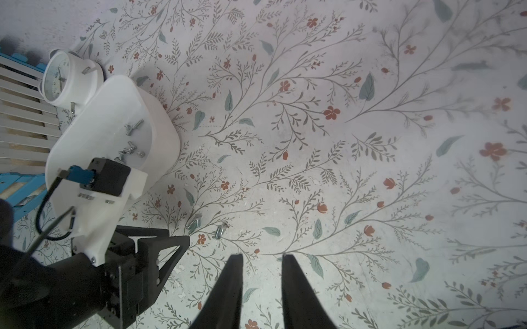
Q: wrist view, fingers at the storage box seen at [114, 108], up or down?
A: up
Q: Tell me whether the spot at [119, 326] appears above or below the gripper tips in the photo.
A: below
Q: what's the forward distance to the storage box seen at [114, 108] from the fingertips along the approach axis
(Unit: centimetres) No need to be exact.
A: 27
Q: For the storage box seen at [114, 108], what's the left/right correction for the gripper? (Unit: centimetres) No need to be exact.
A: left by 27
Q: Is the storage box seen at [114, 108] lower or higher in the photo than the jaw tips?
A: higher
